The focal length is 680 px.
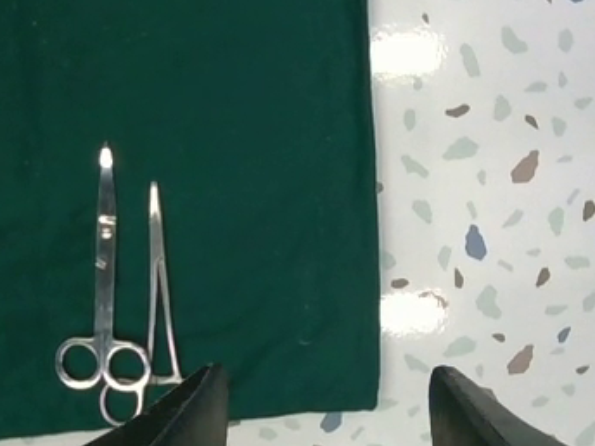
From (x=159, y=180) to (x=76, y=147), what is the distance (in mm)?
46

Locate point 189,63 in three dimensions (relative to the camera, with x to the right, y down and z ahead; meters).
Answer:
(-0.057, -0.084, 0.375)

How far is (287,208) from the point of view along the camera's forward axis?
1.268 feet

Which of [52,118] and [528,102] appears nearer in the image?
[52,118]

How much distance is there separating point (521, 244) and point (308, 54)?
16.7cm

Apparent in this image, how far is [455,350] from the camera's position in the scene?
410mm

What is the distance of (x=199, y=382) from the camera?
0.129 meters

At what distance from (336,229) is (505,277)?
11.0 centimetres

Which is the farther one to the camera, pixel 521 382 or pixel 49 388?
pixel 521 382

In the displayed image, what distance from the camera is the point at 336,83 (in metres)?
0.382

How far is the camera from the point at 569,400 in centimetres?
42.1

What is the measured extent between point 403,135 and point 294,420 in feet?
0.594

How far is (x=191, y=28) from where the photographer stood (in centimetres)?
37.3

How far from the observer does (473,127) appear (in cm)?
39.5

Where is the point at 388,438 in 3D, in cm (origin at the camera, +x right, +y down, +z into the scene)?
(5.7, 13.4, 41.2)

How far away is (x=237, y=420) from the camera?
402 mm

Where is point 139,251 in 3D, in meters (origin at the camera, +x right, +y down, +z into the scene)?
(-0.087, 0.016, 0.382)

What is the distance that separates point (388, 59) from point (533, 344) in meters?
0.194

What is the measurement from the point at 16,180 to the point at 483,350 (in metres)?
0.285

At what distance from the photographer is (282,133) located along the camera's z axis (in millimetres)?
383
